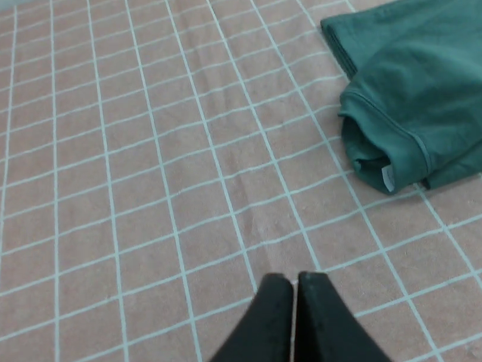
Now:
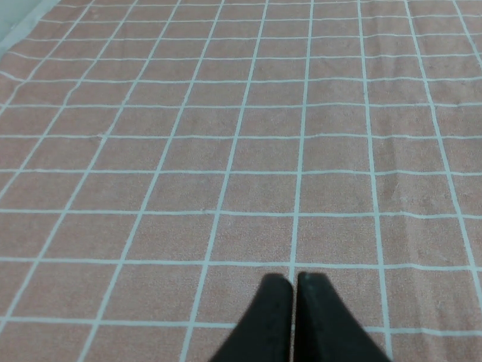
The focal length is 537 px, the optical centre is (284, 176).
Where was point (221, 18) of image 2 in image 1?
[58, 90]
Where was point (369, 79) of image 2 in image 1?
[207, 119]
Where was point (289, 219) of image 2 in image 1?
[179, 279]
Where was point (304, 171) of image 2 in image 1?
[179, 230]
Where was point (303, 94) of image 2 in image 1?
[157, 153]
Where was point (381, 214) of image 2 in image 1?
[247, 249]
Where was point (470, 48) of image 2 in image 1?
[280, 60]
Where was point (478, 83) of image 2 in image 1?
[292, 97]
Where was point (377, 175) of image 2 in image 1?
[236, 213]
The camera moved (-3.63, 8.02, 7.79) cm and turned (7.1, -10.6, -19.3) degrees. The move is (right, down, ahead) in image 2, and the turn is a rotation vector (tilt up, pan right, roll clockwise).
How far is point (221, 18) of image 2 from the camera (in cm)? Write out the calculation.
Same point in image 1: (58, 90)
Lens distortion: small
Corrected for the turn = (58, 90) rotated by (-7.1, 10.6, 19.3) degrees = (196, 110)
Disparity in y = 110 − 18 = 92 px
Pixels from centre = 110 − 176 = -66 px
Depth = (focal length × move down − pixels from centre × move ahead) / disparity = (537 × 8.02 − (-66) × 7.79) / 92 = (4306.74 − (-514.14)) / 92 = 4820.88 / 92 = 52.4 cm
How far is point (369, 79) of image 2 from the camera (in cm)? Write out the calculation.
Same point in image 1: (207, 119)
Lens distortion: small
Corrected for the turn = (207, 119) rotated by (-7.1, 10.6, 19.3) degrees = (317, 179)
Disparity in y = 179 − 79 = 100 px
Pixels from centre = 179 − 176 = 3 px
Depth = (focal length × move down − pixels from centre × move ahead) / disparity = (537 × 8.02 − 3 × 7.79) / 100 = (4306.74 − 23.37) / 100 = 4283.37 / 100 = 42.8 cm
